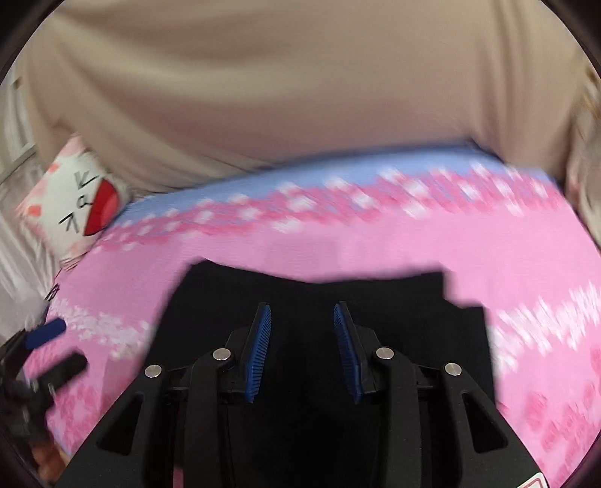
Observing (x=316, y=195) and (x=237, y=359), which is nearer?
(x=237, y=359)

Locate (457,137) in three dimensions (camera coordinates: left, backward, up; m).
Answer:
(-0.322, -0.358, 0.238)

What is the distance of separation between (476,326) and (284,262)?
0.733 feet

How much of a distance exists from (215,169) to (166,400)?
1.723ft

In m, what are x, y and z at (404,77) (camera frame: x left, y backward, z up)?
(-0.157, -0.254, 0.268)

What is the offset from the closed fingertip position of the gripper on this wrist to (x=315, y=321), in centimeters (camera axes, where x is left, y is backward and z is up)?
(-1.2, -8.1, -2.7)

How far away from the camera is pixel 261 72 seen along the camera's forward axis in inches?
10.61

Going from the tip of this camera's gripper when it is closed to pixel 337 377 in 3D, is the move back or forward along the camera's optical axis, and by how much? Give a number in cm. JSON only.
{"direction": "forward", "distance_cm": 3.9}

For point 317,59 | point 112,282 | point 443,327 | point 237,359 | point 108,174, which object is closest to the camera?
point 237,359

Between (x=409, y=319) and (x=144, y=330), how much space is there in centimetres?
31.7

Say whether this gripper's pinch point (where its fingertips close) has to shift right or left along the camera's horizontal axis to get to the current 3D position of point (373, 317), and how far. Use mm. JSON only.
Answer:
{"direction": "right", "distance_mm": 65}

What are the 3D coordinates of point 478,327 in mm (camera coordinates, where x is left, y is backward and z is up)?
(-163, -160, -69)

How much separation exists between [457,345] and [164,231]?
20.20 inches

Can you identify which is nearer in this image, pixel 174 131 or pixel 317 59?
pixel 317 59

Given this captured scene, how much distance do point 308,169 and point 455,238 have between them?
0.30 m

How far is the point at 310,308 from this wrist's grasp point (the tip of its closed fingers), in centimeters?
9.6

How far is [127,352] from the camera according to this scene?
8.85 inches

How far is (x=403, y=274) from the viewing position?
22.7 centimetres

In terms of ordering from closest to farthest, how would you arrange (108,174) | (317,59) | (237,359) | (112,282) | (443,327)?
1. (237,359)
2. (443,327)
3. (317,59)
4. (112,282)
5. (108,174)

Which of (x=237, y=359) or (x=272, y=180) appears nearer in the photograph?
(x=237, y=359)

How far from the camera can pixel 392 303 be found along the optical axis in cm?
20.6

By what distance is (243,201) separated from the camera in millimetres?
421

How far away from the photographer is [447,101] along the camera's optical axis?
0.28 metres

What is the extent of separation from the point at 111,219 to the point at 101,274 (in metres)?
0.31

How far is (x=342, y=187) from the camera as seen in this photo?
1.230ft

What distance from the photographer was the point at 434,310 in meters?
0.19

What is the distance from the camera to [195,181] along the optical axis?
1.726 feet
